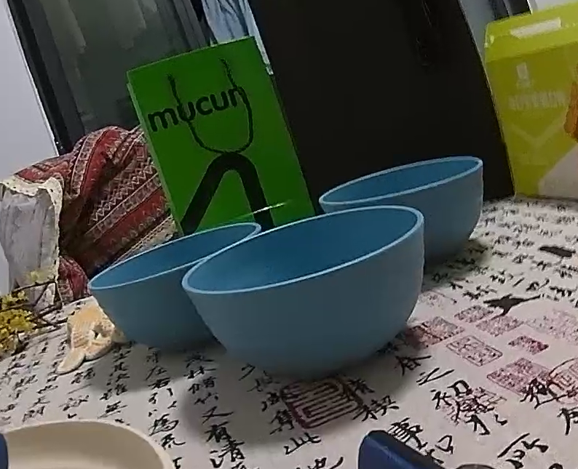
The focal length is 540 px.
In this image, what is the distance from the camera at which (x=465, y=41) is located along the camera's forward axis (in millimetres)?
575

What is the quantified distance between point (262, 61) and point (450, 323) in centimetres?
45.9

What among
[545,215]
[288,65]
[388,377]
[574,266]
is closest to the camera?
[388,377]

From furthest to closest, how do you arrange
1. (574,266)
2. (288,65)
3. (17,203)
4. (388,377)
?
(17,203) → (288,65) → (574,266) → (388,377)

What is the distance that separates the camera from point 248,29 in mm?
2600

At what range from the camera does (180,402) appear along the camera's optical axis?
32.7 centimetres

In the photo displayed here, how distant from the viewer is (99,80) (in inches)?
80.64

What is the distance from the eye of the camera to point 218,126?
66.5 cm

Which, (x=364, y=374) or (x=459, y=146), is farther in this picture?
(x=459, y=146)

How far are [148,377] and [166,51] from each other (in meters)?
1.969

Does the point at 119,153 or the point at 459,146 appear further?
the point at 119,153

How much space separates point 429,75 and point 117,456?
53.9cm

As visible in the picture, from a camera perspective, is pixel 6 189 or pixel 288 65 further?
pixel 6 189

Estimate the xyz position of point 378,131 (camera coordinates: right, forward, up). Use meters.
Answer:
(0.111, 0.648, 0.125)

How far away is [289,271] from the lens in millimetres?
396

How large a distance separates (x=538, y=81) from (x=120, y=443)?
515 millimetres

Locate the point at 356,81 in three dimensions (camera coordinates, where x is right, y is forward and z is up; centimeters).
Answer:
(8.6, 63.9, 18.5)

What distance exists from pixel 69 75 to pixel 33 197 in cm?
108.1

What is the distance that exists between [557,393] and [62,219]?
1.089 meters

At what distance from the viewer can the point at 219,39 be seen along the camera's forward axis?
2718 mm

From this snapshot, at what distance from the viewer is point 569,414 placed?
206 mm

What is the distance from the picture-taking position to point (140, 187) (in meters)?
1.192

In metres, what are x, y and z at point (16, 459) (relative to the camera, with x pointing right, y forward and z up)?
(-0.136, 0.231, -0.113)
